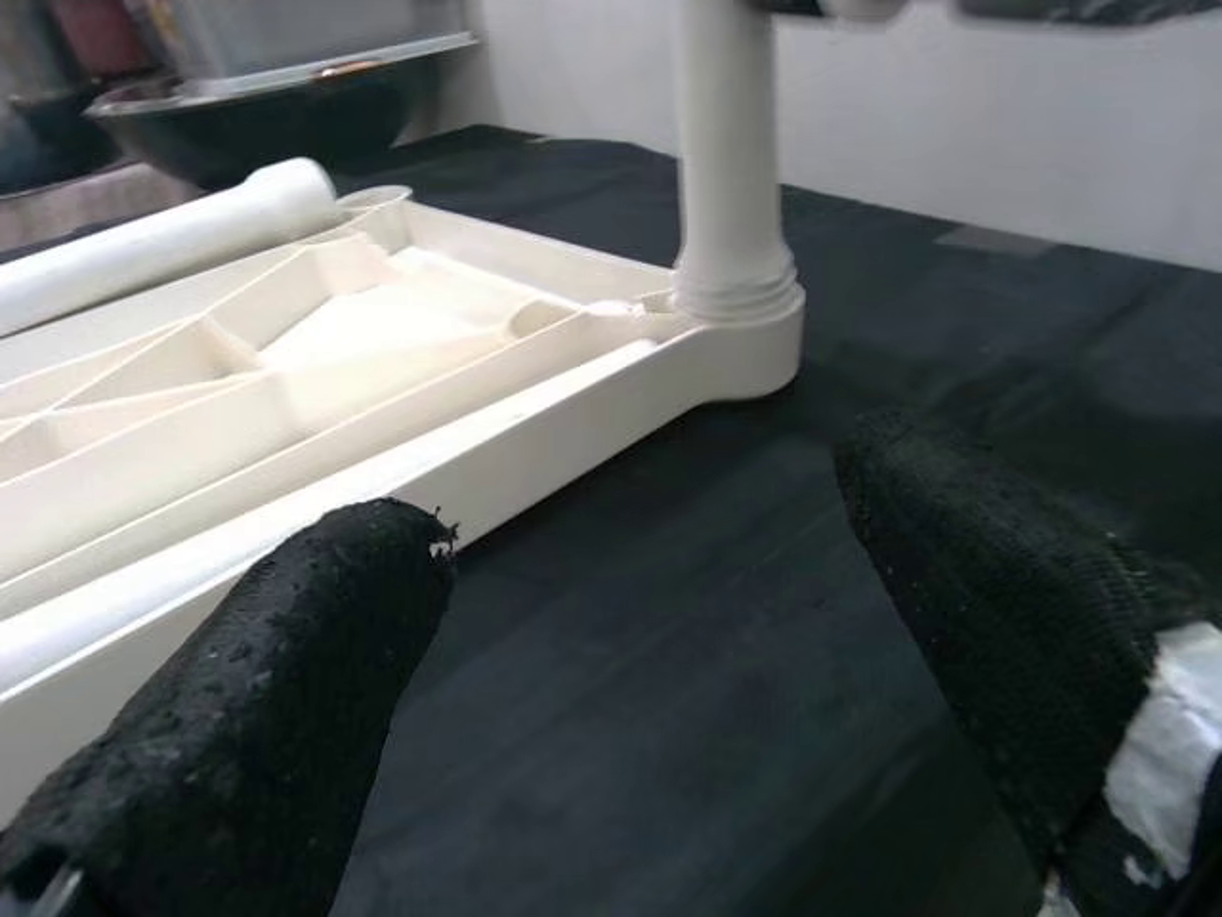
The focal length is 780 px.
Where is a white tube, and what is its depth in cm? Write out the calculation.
Pixel: (281, 205)
Edge pixels: (151, 216), (172, 277)
Size in pixels = √((172 − 151)² + (277 − 216)²) = 65 px
Real size ≈ 3.1 cm
Distance from the camera = focal length × real size ÷ size in pixels = 780 × 3.1 ÷ 65 = 37.2 cm
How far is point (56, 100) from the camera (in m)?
0.801
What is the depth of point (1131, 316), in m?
0.310
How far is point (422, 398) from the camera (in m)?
0.257
